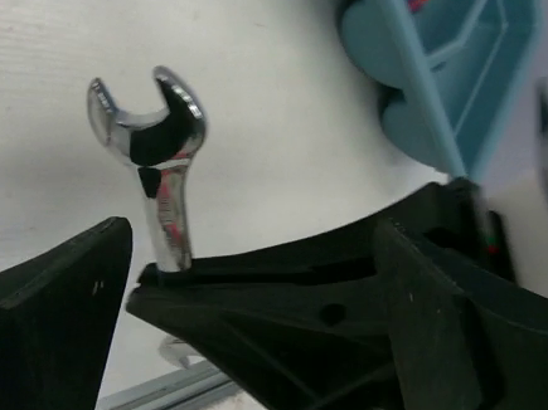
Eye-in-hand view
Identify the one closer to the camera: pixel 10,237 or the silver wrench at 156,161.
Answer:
silver wrench at 156,161
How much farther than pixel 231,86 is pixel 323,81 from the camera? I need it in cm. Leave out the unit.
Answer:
8.2
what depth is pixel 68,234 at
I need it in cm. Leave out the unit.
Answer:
29.5
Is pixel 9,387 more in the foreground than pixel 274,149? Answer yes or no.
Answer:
Yes.
